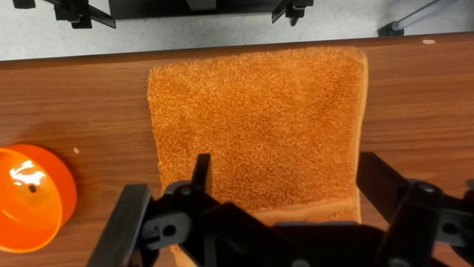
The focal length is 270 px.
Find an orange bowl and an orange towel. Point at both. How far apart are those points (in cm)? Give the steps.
Orange bowl: at (38, 194), depth ≈ 25.8 cm
Orange towel: at (262, 108), depth ≈ 24.1 cm
Gap across the image ≈ 22.5 cm
Depth gap = 25.8 − 24.1 = 1.7 cm
Total distance = √(gap across the image² + depth gap²) = √(22.5² + 1.7²) = 22.6 cm
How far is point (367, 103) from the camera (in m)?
0.262
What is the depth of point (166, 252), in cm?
29.1
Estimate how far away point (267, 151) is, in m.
0.254
